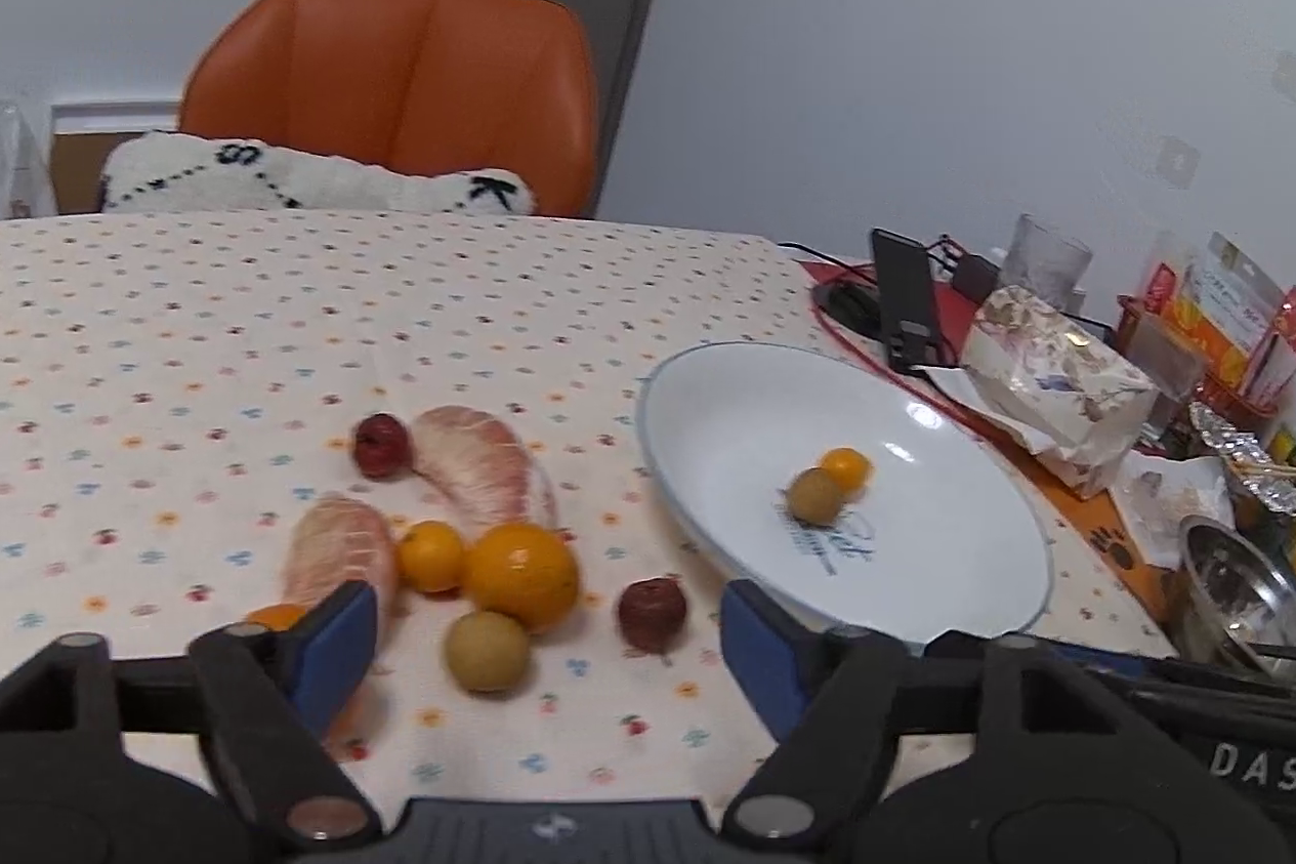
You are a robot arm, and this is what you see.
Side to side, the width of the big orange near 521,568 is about 38 millimetres.
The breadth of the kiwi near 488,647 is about 26 millimetres.
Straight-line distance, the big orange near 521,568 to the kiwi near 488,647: 28 millimetres.
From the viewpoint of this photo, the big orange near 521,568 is 237 millimetres away.
